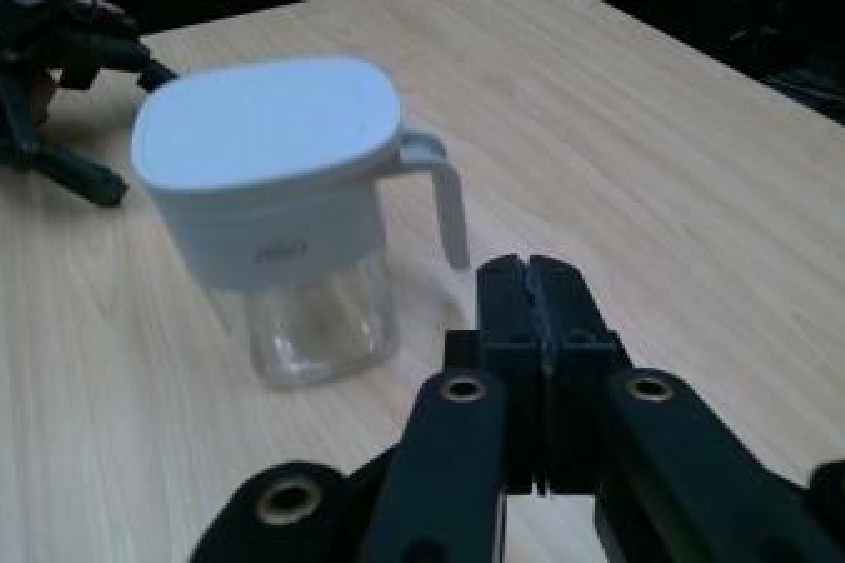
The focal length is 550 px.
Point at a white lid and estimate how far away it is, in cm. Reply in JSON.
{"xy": [253, 131], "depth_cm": 17.8}
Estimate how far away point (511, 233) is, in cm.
31.3
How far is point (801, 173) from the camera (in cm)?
35.7
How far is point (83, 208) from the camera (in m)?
0.321
